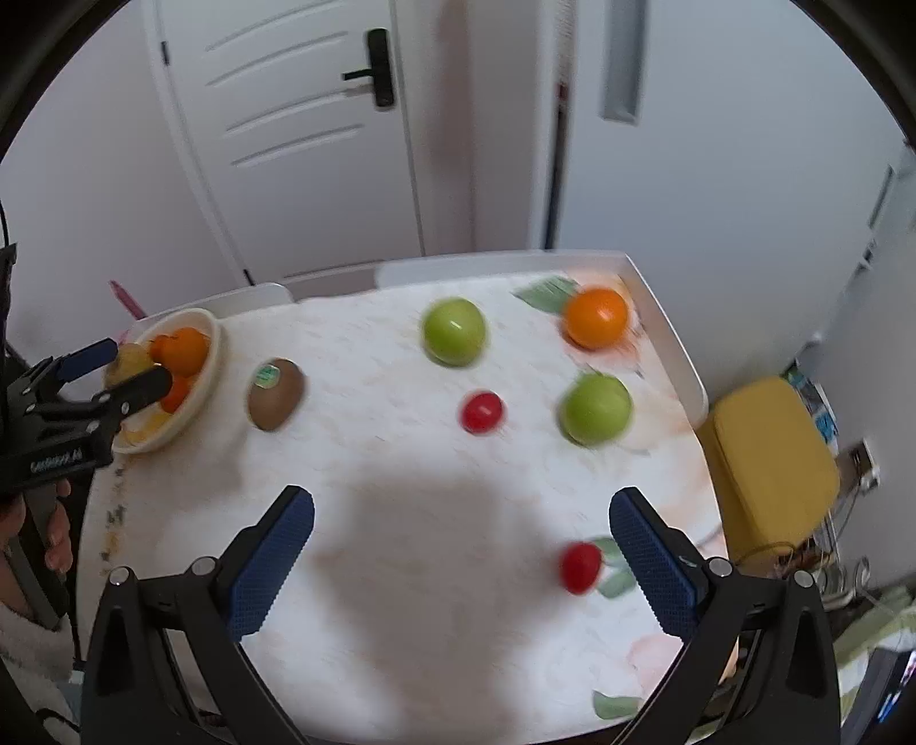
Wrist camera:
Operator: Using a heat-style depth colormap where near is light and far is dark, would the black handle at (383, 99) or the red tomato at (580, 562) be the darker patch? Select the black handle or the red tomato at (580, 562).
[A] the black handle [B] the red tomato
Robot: [A] the black handle
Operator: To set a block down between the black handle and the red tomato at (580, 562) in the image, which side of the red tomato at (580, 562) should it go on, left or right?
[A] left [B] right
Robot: [A] left
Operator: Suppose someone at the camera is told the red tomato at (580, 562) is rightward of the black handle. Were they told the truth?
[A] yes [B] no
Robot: [A] yes
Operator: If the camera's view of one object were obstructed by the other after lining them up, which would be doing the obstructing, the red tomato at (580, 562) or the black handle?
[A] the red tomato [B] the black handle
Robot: [A] the red tomato
